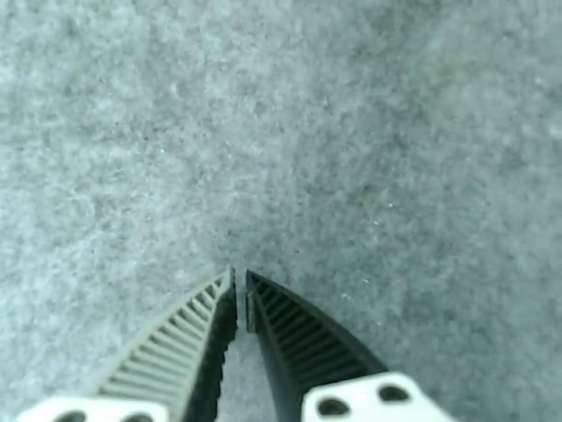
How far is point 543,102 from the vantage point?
0.130m

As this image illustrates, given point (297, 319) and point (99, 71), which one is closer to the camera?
point (297, 319)

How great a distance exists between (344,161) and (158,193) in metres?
0.060

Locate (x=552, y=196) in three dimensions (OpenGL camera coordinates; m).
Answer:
(0.090, 0.005, -0.131)

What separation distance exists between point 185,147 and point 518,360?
0.129 metres

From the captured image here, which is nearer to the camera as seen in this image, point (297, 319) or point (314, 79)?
point (297, 319)

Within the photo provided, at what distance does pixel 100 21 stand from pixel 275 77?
0.183ft

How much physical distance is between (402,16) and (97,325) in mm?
136

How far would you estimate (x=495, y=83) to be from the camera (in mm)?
129

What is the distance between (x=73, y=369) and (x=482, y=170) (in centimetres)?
14.2

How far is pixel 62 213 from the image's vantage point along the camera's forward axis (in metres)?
0.122

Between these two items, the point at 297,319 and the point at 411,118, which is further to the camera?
the point at 411,118

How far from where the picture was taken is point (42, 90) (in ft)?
0.398

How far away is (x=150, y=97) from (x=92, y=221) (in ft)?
0.139

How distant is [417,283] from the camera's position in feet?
0.424

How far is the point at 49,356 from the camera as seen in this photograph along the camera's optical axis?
119mm

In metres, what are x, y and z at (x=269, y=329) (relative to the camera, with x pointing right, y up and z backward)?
(-0.003, -0.029, -0.098)

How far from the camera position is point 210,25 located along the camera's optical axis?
0.123m

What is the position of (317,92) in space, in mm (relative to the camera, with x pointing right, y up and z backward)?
(12, 38, -126)

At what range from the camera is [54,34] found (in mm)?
121

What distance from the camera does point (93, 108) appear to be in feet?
0.401
